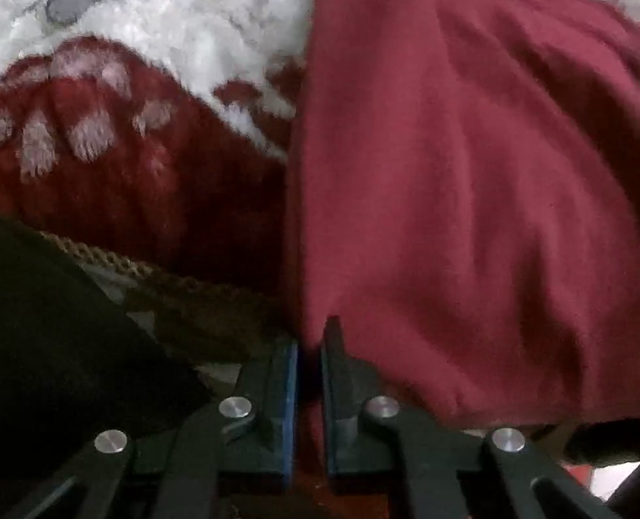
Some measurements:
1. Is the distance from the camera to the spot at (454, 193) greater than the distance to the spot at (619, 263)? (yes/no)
No
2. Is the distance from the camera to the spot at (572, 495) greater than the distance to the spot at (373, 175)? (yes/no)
No
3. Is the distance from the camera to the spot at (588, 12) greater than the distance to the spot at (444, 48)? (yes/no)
Yes
